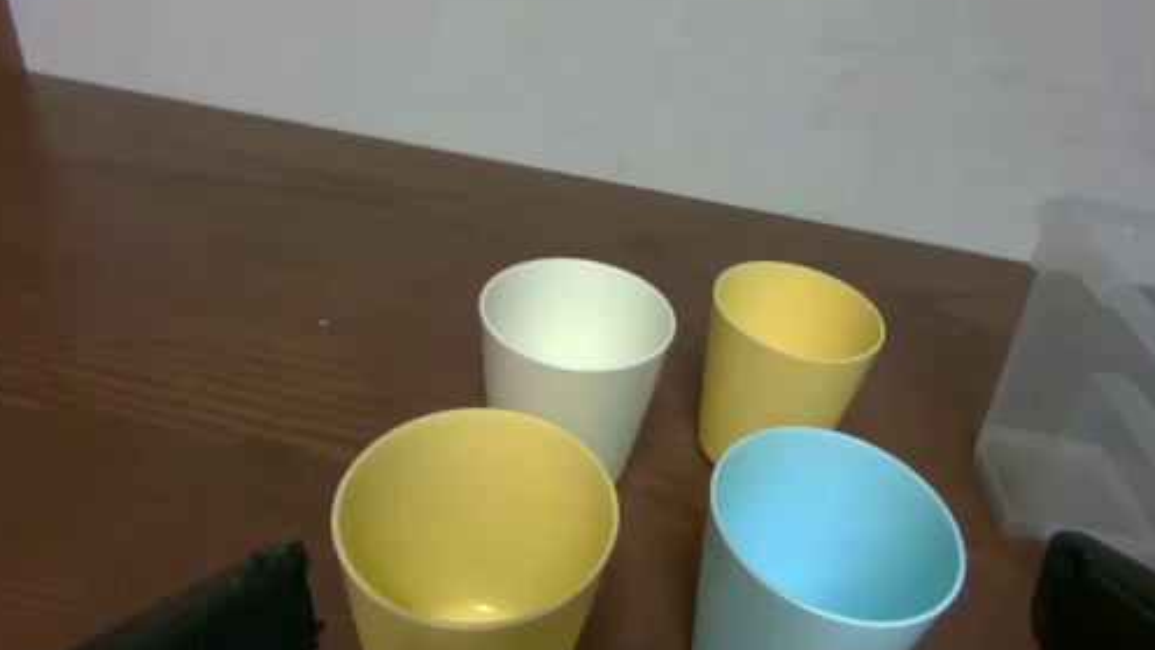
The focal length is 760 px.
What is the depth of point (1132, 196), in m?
0.56
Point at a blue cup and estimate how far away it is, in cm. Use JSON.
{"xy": [832, 553], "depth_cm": 27.2}
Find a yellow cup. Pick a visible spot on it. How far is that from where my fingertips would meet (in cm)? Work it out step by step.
Where the fingertips would meet: pixel (651, 577), depth ≈ 9.5 cm
Yellow cup: pixel (802, 299), depth ≈ 35.5 cm
Ahead = object depth - fingertip depth = 35.5 - 9.5 = 26.0 cm
Right of the fingertips ≈ 6.8 cm
Down from the fingertips ≈ -3.8 cm
Straight-line distance = √(ahead² + right² + down²) = √(26.0² + 6.8² + (-3.8)²) = 27.1 cm
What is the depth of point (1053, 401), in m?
0.30
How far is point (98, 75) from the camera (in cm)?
59.7
